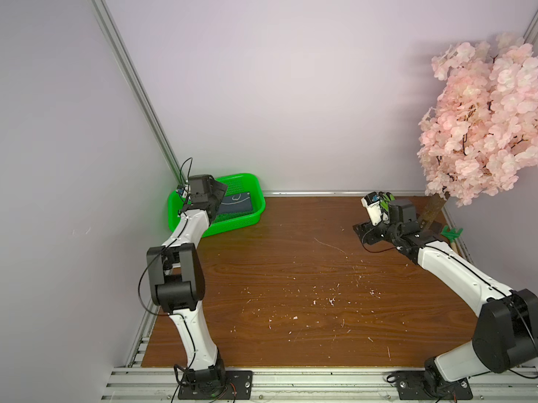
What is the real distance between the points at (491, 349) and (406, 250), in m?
0.239
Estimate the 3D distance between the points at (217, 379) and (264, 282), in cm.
35.4
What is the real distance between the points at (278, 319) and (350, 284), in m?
0.276
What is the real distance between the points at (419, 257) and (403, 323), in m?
0.362
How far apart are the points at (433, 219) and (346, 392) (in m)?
0.674
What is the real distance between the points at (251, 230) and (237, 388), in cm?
55.8
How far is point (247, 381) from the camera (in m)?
0.756
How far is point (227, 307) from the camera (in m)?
0.910
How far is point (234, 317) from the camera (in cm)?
88.1
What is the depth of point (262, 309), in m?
0.893
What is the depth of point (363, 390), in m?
0.746
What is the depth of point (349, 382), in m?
0.764
